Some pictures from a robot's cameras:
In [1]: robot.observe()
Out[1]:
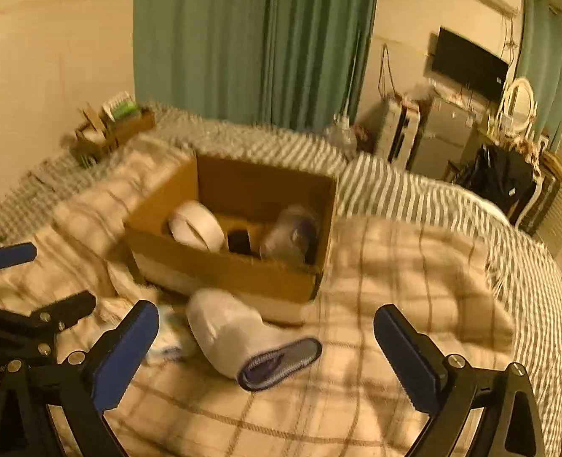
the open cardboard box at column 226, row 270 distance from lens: 0.240 m
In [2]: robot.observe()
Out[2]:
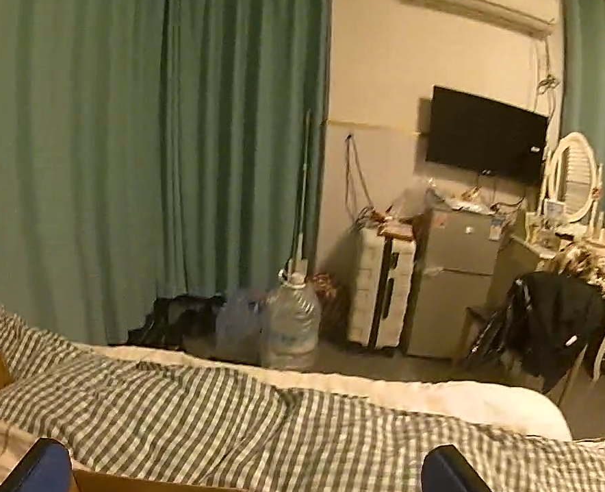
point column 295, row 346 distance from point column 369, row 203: 0.960 m
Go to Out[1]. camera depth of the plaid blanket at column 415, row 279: 0.307 m
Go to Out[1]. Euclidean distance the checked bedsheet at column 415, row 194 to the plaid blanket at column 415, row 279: 0.215 m
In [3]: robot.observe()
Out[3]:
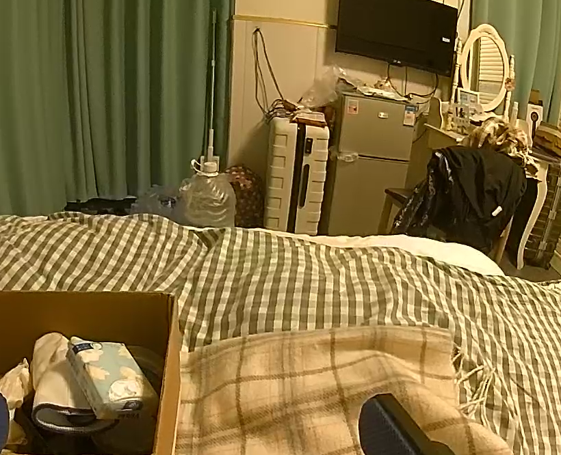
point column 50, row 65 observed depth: 1.867 m
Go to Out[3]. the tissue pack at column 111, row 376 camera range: 0.276 m
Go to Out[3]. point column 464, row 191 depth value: 1.400 m
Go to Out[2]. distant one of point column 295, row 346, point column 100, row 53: point column 295, row 346
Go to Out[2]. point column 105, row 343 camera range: 1.770 m
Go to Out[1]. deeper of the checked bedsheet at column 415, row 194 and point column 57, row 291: the checked bedsheet at column 415, row 194
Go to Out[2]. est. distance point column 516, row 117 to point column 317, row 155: 1.197 m
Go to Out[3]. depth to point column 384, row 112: 2.041 m
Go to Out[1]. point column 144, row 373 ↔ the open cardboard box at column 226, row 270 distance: 0.134 m
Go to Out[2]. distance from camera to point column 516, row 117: 2.149 m
